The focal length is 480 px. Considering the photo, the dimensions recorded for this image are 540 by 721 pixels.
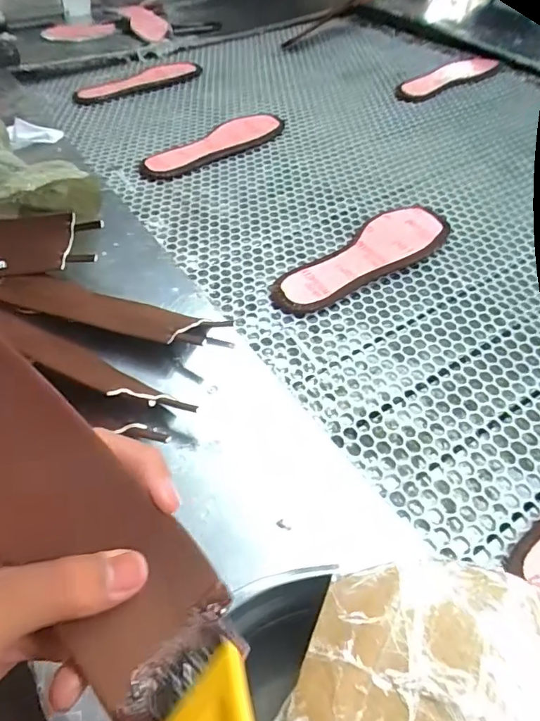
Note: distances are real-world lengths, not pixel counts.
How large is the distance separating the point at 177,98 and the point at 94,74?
18.2 cm

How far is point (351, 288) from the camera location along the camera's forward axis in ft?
1.748

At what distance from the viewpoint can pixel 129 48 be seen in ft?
3.316

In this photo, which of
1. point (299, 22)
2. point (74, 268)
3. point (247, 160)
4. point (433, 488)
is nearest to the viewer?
point (433, 488)

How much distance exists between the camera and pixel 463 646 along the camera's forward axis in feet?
0.756

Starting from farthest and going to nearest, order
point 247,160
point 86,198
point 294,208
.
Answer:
point 247,160 → point 294,208 → point 86,198

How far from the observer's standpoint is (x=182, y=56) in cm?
105.8

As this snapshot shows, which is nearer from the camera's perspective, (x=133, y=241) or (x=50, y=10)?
(x=133, y=241)

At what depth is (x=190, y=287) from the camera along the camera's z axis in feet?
1.692

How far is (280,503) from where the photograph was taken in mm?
353

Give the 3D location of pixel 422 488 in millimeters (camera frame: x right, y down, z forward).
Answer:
(121, 102, 385)

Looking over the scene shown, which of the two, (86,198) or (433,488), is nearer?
(433,488)

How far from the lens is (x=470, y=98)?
0.872m

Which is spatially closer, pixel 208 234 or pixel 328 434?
pixel 328 434

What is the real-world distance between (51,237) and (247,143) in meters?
0.379

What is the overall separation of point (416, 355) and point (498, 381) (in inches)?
3.07

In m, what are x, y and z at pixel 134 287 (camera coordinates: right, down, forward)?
(-0.139, -0.075, 0.495)

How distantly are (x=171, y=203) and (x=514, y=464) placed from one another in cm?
51.4

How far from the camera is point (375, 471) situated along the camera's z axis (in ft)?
1.298

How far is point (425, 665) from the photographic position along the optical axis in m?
0.225

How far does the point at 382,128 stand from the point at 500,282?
0.405 m

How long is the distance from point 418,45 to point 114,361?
1.074 metres

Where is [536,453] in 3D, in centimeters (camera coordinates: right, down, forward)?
(22.4, 7.8, 40.6)
